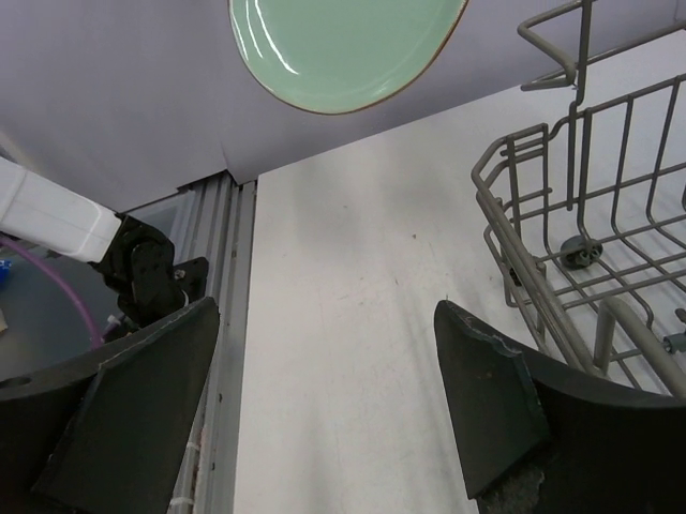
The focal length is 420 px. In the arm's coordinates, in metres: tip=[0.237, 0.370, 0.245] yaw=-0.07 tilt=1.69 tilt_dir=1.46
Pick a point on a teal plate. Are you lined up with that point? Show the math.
Teal plate: pixel (327, 56)
Going straight down, the gripper lands at: (423, 506)
Offset right in the image ≈ -0.004 m
Offset up in the image ≈ 0.244 m
Image right, in the arm's axes = (cos(yaw), sin(yaw)) = (cos(-0.07), sin(-0.07)) = (0.998, -0.070)
Image up, in the arm's axes = (-sin(yaw), cos(yaw)) = (0.070, 0.998)
Move = offset right * image right + offset up * image up = -0.004 * (0.998, -0.070) + 0.244 * (0.070, 0.998) = (0.013, 0.244) m
Target = tip + move = (0.237, 0.370) + (0.013, 0.244) = (0.250, 0.614) m
Length of the move = sqrt(0.013^2 + 0.244^2) = 0.244 m
Lined up (within 0.02 m)? 0.244 >= 0.02, so no
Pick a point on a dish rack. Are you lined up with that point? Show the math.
Dish rack: pixel (582, 195)
Going straight down, the gripper lands at: (423, 506)
Offset right in the image ≈ 0.168 m
Offset up in the image ≈ 0.186 m
Image right, in the arm's axes = (cos(yaw), sin(yaw)) = (cos(-0.07), sin(-0.07)) = (0.998, -0.070)
Image up, in the arm's axes = (-sin(yaw), cos(yaw)) = (0.070, 0.998)
Move = offset right * image right + offset up * image up = 0.168 * (0.998, -0.070) + 0.186 * (0.070, 0.998) = (0.181, 0.174) m
Target = tip + move = (0.237, 0.370) + (0.181, 0.174) = (0.418, 0.544) m
Length of the move = sqrt(0.181^2 + 0.174^2) = 0.251 m
Lined up (within 0.02 m)? 0.251 >= 0.02, so no
